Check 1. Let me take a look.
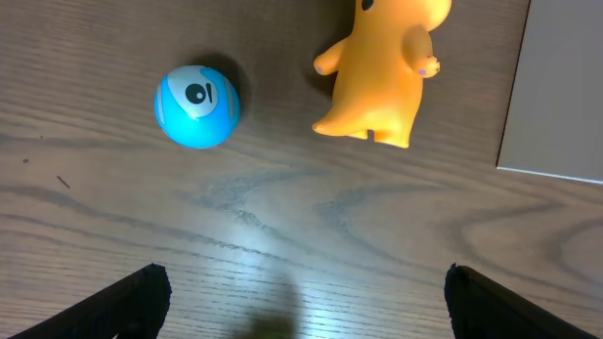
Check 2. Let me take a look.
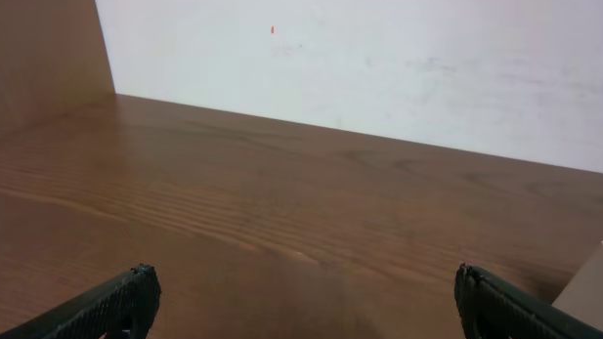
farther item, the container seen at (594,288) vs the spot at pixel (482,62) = the spot at pixel (482,62)
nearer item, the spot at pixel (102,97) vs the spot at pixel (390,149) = the spot at pixel (390,149)
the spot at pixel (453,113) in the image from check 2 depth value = 55.1 cm
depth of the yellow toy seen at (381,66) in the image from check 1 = 20.4 cm
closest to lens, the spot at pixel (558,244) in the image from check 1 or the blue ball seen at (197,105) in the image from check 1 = the blue ball seen at (197,105) in the image from check 1
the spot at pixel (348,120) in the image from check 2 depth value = 59.8 cm
